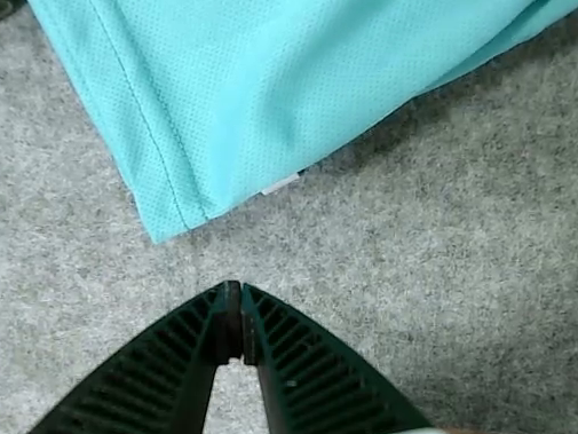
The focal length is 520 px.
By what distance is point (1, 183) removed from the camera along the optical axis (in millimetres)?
182

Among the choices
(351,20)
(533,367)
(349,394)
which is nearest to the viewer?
(349,394)

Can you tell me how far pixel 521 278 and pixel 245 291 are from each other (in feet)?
0.315

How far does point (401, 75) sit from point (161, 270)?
0.104 m

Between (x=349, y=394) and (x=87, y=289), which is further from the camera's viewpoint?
(x=87, y=289)

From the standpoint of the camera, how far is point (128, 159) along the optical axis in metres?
0.168

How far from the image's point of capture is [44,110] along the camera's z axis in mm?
174

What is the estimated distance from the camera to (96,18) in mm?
160

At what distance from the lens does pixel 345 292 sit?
0.180 meters

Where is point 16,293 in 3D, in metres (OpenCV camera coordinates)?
(-0.103, 0.029, 0.192)

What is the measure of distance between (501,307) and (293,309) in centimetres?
9.1

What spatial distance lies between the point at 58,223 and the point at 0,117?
0.041 m

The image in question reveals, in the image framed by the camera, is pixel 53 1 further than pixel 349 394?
Yes

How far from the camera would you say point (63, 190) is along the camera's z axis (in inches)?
7.10

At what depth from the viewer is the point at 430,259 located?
0.175 meters

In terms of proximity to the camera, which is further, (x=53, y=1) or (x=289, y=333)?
(x=53, y=1)

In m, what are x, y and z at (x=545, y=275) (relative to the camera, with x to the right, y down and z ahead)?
(0.082, 0.019, 0.173)

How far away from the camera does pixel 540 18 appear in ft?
0.483

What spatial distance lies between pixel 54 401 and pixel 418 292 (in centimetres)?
14.6

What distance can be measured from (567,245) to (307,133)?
0.090 metres

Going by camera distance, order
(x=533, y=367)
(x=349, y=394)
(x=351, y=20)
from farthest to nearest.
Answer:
(x=533, y=367), (x=351, y=20), (x=349, y=394)

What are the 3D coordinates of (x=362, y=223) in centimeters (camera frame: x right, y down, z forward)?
(2.4, 0.2, 17.4)

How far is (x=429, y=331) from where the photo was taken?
0.181m
